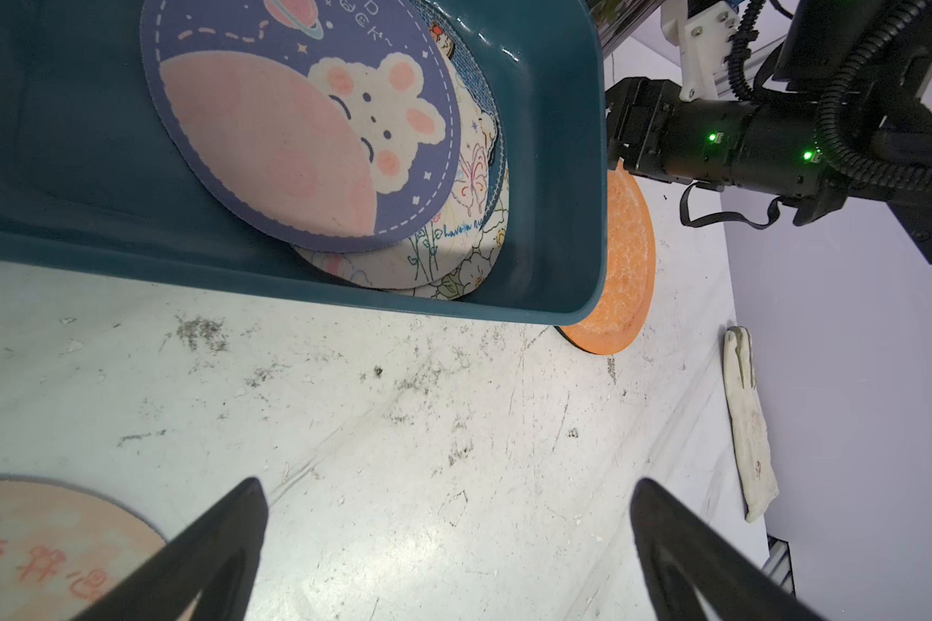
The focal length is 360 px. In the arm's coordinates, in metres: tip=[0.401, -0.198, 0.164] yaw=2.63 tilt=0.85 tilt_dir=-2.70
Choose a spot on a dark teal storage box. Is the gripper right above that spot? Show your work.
Dark teal storage box: at (555, 143)
Where the gripper would land: (320, 427)
Offset right in the image ≈ 0.170 m
Offset up in the image ≈ 0.209 m
Image right, in the arm's axes = (cos(yaw), sin(yaw)) = (cos(2.63), sin(2.63)) = (-0.872, 0.490)
Image up, in the arm's axes = (-sin(yaw), cos(yaw)) = (-0.490, -0.872)
Move = offset right × image right + offset up × image up = 0.170 × (-0.872, 0.490) + 0.209 × (-0.490, -0.872) = (-0.251, -0.099) m
Goal = tip + move = (0.401, -0.198) + (-0.251, -0.099) = (0.150, -0.297) m
Distance to move = √((-0.251)² + (-0.099)²) = 0.270 m
Lined up (within 0.02 m)? 0.270 ≥ 0.02, so no
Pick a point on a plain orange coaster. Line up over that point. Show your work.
Plain orange coaster: at (629, 253)
Where the gripper would land: (320, 427)
Offset right in the image ≈ 0.321 m
Offset up in the image ≈ 0.150 m
Image right, in the arm's axes = (cos(yaw), sin(yaw)) = (cos(2.63), sin(2.63)) = (-0.872, 0.490)
Image up, in the arm's axes = (-sin(yaw), cos(yaw)) = (-0.490, -0.872)
Move = offset right × image right + offset up × image up = 0.321 × (-0.872, 0.490) + 0.150 × (-0.490, -0.872) = (-0.353, 0.026) m
Goal = tip + move = (0.401, -0.198) + (-0.353, 0.026) = (0.048, -0.172) m
Distance to move = √((-0.353)² + 0.026²) = 0.354 m
Lined up before the move (within 0.02 m)? 0.354 ≥ 0.02, so no
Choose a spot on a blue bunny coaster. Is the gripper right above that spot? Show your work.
Blue bunny coaster: at (302, 143)
Where the gripper would land: (320, 427)
Offset right in the image ≈ -0.028 m
Offset up in the image ≈ 0.145 m
Image right, in the arm's axes = (cos(yaw), sin(yaw)) = (cos(2.63), sin(2.63)) = (-0.872, 0.490)
Image up, in the arm's axes = (-sin(yaw), cos(yaw)) = (-0.490, -0.872)
Move = offset right × image right + offset up × image up = -0.028 × (-0.872, 0.490) + 0.145 × (-0.490, -0.872) = (-0.047, -0.140) m
Goal = tip + move = (0.401, -0.198) + (-0.047, -0.140) = (0.354, -0.338) m
Distance to move = √((-0.047)² + (-0.140)²) = 0.148 m
Lined up (within 0.02 m)? 0.148 ≥ 0.02, so no
